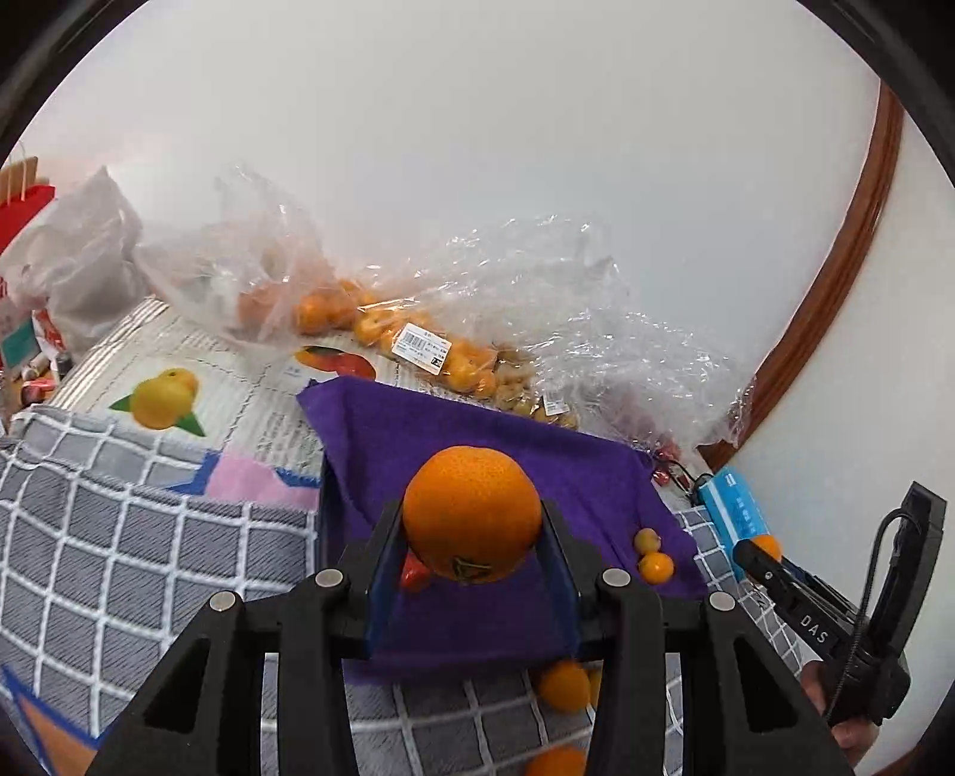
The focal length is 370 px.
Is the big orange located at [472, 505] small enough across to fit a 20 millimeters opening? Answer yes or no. no
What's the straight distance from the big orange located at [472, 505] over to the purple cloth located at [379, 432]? 191 millimeters
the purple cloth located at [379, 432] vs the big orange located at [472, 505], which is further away the purple cloth
